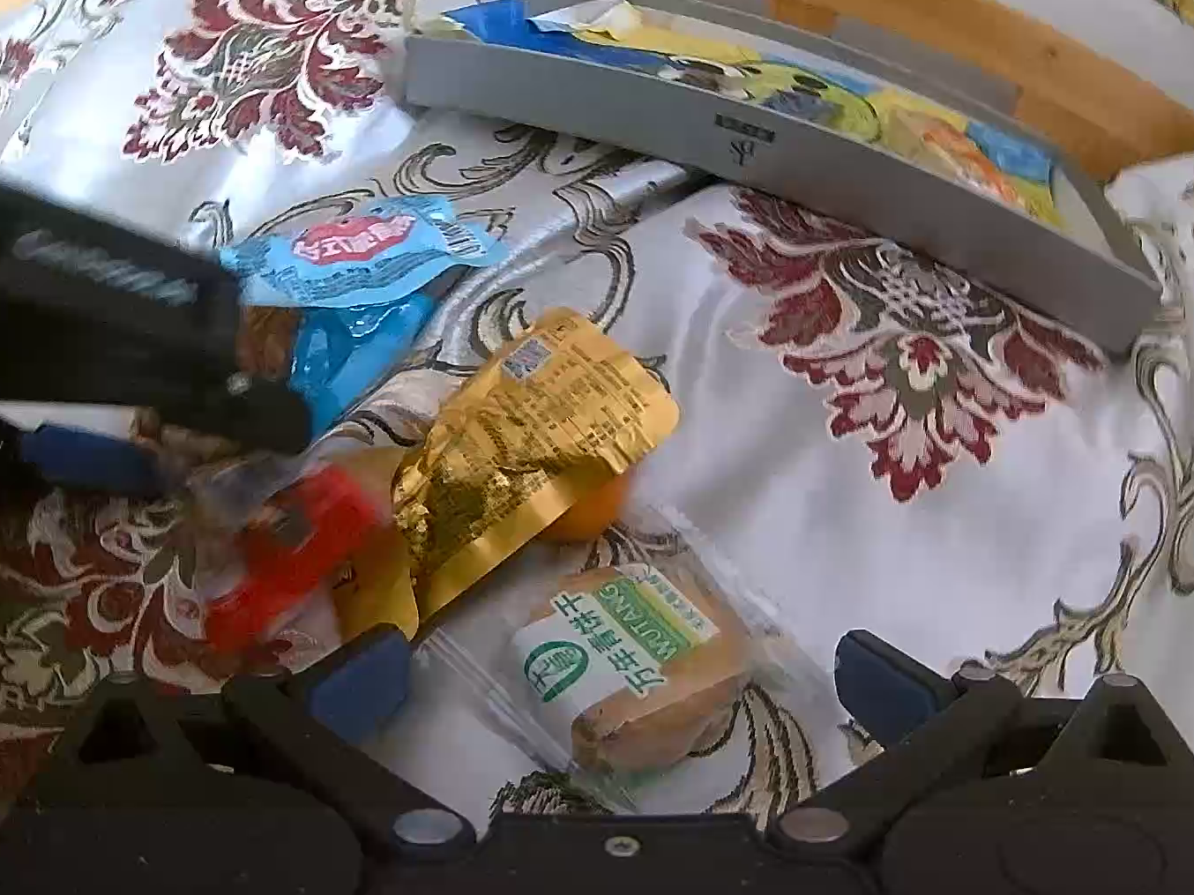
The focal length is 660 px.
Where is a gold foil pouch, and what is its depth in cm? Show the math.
Pixel: (563, 408)
Opposite edges: (336, 589), (630, 356)
Size in the image = √((630 - 336)² + (589 - 356)²) = 375 px
True size ≈ 9.7 cm
Depth = focal length · true size / size in the image = 660 · 9.7 / 375 = 17.1 cm
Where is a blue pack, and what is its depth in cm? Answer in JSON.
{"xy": [396, 245], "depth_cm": 19.1}
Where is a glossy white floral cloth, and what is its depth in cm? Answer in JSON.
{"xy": [901, 452], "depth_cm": 18.6}
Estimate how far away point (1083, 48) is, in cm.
29.7
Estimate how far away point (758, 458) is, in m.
0.190
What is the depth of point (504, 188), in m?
0.256
